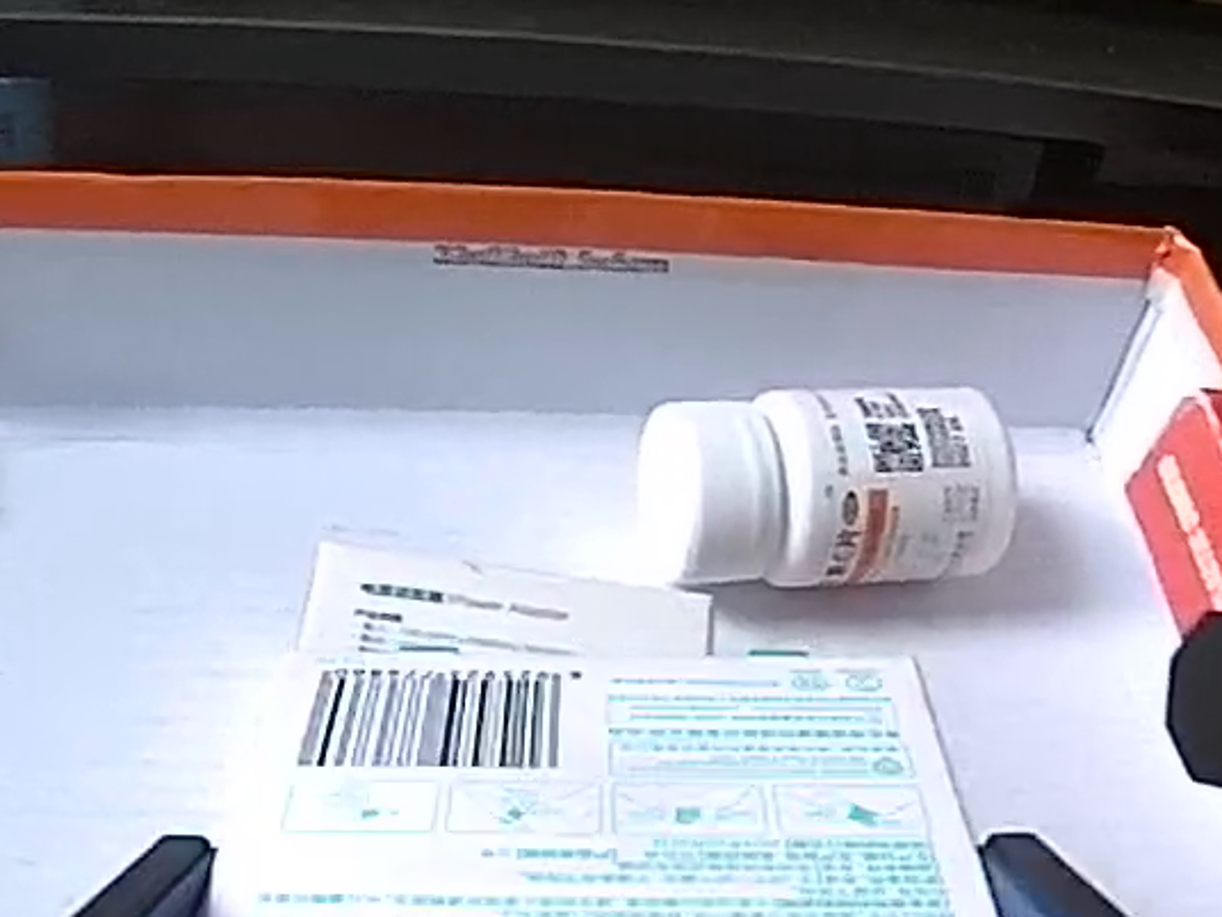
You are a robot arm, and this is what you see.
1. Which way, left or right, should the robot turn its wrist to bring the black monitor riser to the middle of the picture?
right
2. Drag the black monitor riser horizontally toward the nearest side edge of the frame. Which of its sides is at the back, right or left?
left
